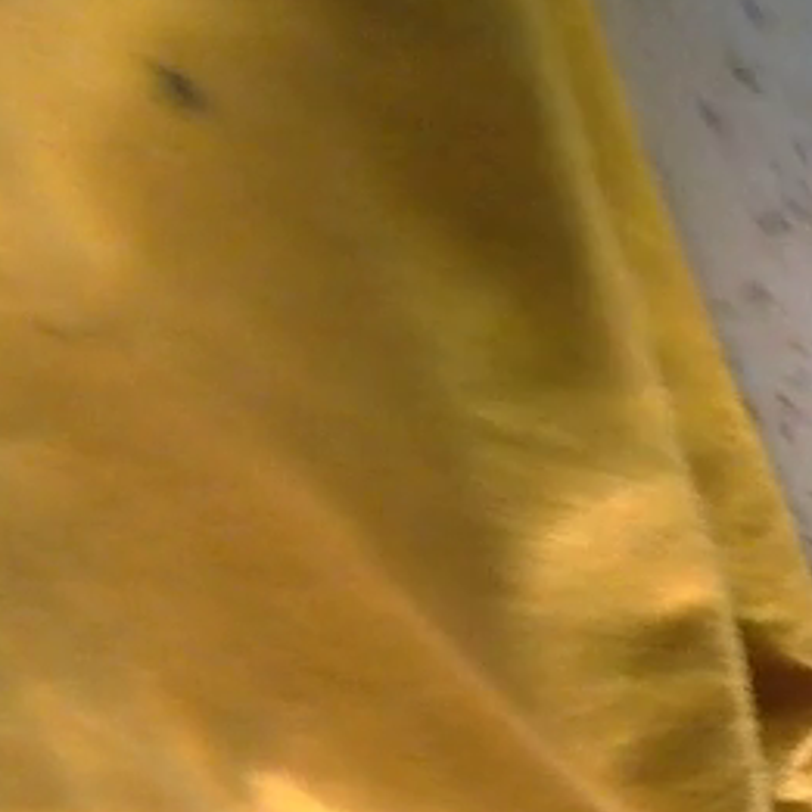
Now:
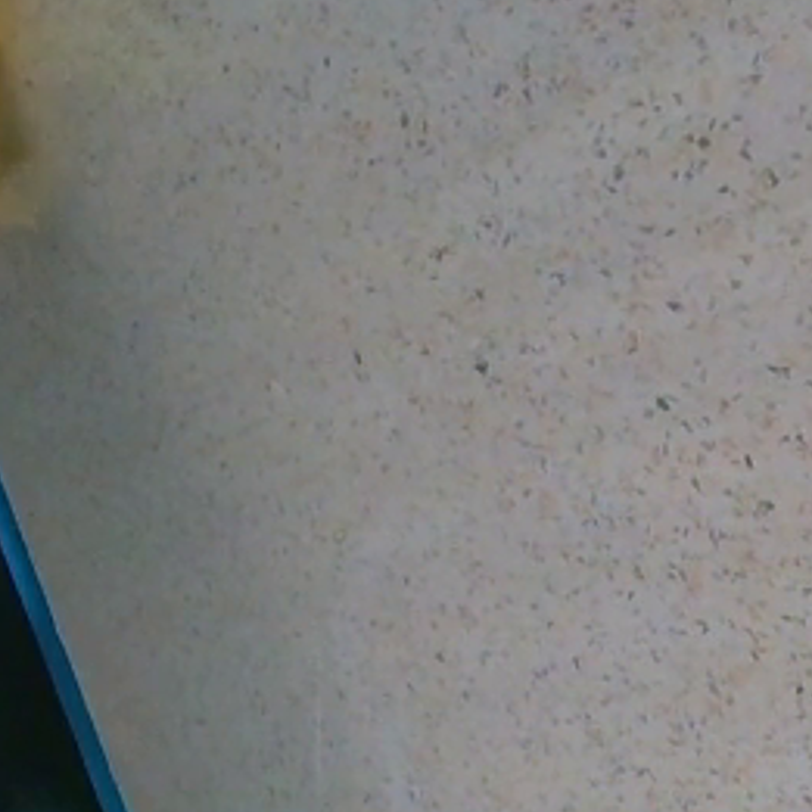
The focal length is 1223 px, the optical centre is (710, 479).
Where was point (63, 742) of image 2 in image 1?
out of view
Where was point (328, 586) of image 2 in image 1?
out of view
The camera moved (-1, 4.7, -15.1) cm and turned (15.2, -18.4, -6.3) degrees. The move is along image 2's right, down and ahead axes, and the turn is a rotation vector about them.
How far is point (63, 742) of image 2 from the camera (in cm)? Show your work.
In image 1: out of view, so can't triangulate
Depth ≈ 75.3 cm
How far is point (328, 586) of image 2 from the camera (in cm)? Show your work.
In image 1: out of view, so can't triangulate
Depth ≈ 45.6 cm
